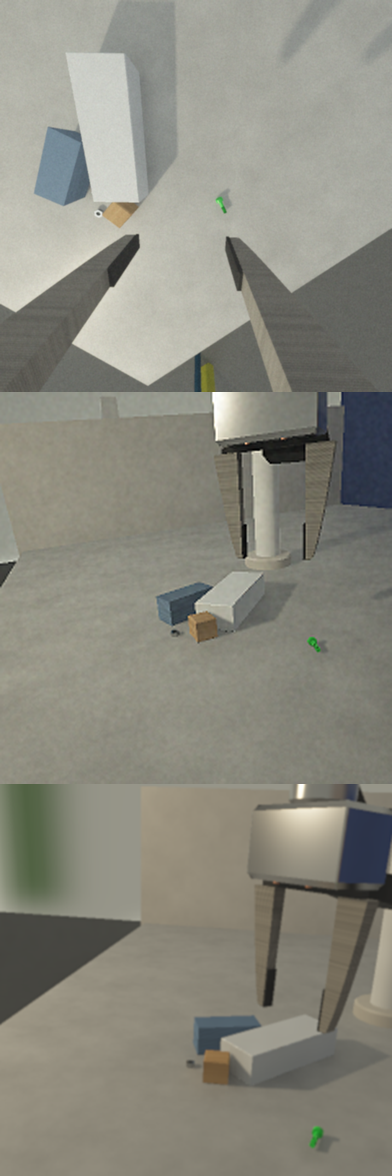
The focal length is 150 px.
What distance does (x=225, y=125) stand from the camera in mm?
177

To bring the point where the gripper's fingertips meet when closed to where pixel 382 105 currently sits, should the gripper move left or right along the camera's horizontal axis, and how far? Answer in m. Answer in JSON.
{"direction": "right", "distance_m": 0.220}

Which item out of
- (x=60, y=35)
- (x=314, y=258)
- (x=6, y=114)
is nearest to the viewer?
(x=60, y=35)

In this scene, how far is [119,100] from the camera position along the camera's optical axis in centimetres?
13.9

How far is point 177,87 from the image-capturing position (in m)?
0.166

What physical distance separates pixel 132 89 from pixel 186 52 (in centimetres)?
7.1

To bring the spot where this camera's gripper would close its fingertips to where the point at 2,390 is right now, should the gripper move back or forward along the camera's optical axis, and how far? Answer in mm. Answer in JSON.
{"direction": "back", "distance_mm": 75}

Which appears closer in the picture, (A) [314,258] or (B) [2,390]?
(B) [2,390]

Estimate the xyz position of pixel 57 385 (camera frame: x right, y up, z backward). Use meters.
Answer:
(-1.450, -1.985, -1.587)

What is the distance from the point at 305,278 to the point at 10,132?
0.449 meters

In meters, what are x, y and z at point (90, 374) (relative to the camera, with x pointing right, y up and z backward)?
(-1.066, -1.803, -1.531)

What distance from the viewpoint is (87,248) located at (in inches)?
8.87

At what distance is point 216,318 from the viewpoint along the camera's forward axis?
0.266 metres

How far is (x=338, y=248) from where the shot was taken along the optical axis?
8.85 inches

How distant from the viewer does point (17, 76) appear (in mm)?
163

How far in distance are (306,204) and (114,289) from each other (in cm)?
32.1

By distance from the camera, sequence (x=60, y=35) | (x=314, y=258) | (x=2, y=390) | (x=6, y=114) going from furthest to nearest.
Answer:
1. (x=314, y=258)
2. (x=6, y=114)
3. (x=60, y=35)
4. (x=2, y=390)

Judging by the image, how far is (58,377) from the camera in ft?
5.081

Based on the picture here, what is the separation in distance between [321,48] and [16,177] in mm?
386

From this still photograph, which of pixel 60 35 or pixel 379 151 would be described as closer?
pixel 60 35

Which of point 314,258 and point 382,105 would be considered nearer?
point 382,105

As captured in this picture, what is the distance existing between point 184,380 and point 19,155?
2.387 metres

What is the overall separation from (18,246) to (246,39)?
1.308 feet

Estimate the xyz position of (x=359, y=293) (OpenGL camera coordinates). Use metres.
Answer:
(1.322, -0.790, -1.224)

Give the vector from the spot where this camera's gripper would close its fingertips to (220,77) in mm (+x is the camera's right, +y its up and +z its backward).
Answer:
(36, 161, -54)

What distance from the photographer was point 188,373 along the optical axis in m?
1.526

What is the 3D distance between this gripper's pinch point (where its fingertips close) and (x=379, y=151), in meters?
0.262
